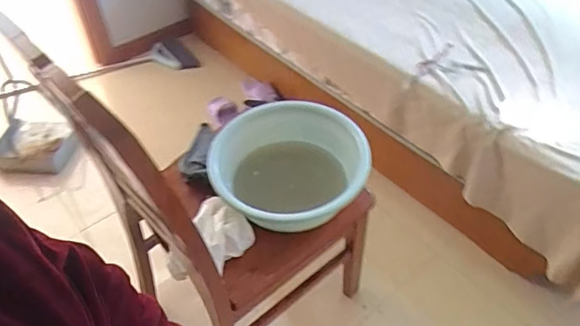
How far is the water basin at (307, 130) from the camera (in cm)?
107.0
